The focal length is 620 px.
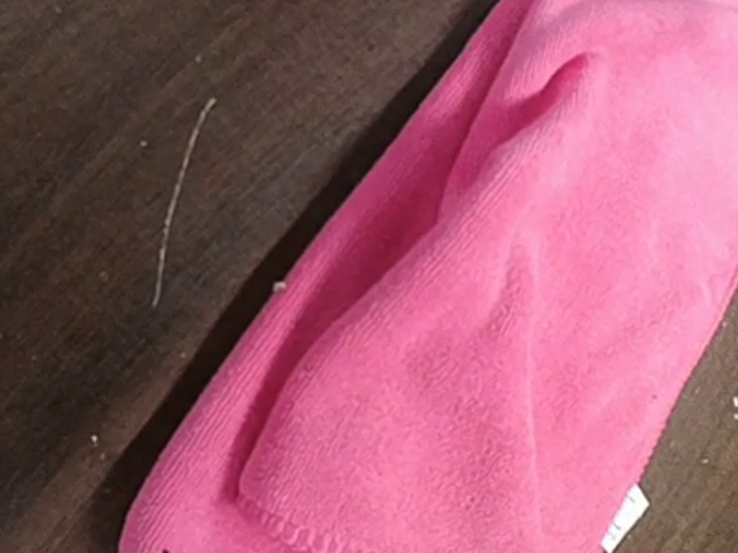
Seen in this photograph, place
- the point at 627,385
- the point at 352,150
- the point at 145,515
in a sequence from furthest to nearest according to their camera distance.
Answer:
the point at 627,385 > the point at 352,150 > the point at 145,515

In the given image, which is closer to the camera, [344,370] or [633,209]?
[344,370]

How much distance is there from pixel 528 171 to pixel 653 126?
75 mm

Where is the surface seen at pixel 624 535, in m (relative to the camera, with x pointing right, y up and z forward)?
(0.099, -0.099, 0.213)

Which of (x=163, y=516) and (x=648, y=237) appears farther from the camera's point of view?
(x=648, y=237)

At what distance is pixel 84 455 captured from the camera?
0.139m

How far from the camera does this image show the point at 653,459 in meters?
0.222

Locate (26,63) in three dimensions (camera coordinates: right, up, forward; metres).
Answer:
(-0.085, 0.053, 0.133)

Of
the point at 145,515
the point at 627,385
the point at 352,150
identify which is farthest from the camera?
the point at 627,385

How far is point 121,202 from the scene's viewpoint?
5.66 inches

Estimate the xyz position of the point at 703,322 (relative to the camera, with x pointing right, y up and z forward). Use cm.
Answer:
(12.5, -1.7, 20.9)

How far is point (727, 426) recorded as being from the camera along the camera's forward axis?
0.244 m

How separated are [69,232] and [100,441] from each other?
52mm

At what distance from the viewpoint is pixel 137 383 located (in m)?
0.145

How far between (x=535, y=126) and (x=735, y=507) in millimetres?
217

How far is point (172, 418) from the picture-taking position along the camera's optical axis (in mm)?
148

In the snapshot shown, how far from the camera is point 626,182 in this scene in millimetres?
193

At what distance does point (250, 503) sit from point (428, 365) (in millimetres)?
55

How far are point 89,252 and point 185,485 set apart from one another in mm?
61

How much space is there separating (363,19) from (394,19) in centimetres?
1.0

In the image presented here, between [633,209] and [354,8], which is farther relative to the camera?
[633,209]

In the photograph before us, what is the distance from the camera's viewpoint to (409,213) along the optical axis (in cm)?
16.3

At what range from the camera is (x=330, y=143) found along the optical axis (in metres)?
0.167
